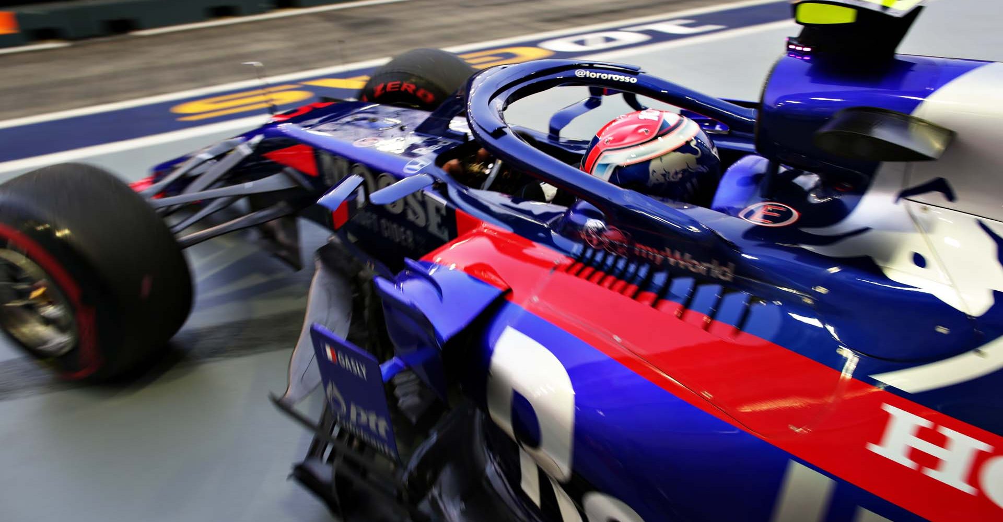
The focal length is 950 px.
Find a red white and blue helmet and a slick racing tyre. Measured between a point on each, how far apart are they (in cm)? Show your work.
Red white and blue helmet: pixel (654, 155), depth ≈ 226.4 cm
Slick racing tyre: pixel (417, 79), depth ≈ 374.1 cm
Offset in the image plane ≈ 83.1 cm
Depth offset = 374.1 - 226.4 = 147.7 cm
Straight-line distance = √(offset in the image plane² + depth offset²) = √(83.1² + 147.7²) = 169.5 cm
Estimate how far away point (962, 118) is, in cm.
189.4
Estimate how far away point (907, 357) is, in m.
1.768
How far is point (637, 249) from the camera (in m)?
2.159
